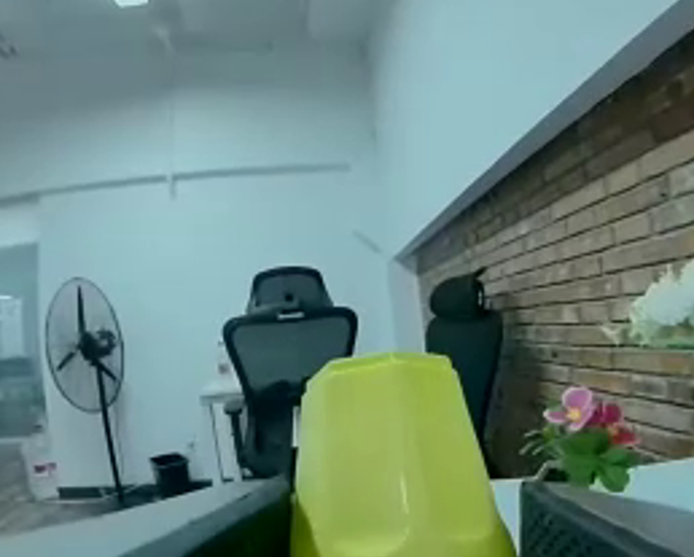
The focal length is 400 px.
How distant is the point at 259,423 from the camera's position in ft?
5.180

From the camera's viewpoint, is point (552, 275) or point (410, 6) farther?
point (410, 6)

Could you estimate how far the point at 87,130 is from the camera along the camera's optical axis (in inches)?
107.54

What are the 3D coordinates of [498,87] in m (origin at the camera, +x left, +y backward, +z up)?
(-0.413, -1.026, 0.542)

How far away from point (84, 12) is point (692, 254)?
375.1cm

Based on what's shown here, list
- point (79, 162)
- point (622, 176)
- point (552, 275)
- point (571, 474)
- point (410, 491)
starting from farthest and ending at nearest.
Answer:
point (79, 162) > point (552, 275) > point (622, 176) > point (571, 474) > point (410, 491)

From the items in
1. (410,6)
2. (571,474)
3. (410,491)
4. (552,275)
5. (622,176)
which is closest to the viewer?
(410,491)

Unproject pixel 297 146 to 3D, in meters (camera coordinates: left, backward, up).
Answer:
(0.363, -2.827, 0.930)

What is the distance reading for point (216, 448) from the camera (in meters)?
2.032

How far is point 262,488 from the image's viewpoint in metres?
0.091

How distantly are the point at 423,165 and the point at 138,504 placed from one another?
252.1 centimetres

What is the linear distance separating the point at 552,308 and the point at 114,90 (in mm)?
3282

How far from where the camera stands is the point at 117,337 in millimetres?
2225

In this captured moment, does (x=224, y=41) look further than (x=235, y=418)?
Yes

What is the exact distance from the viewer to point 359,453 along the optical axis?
9.4 cm

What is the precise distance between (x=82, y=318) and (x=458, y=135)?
7.418ft

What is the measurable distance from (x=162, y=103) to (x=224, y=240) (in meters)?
1.159

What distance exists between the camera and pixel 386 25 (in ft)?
7.353

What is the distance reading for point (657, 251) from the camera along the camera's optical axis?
26.89 inches

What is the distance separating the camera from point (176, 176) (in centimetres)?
274.4

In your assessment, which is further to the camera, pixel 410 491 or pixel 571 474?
pixel 571 474

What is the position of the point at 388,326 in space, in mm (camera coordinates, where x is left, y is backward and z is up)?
(-275, -2689, -324)

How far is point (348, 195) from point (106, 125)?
73.58 inches
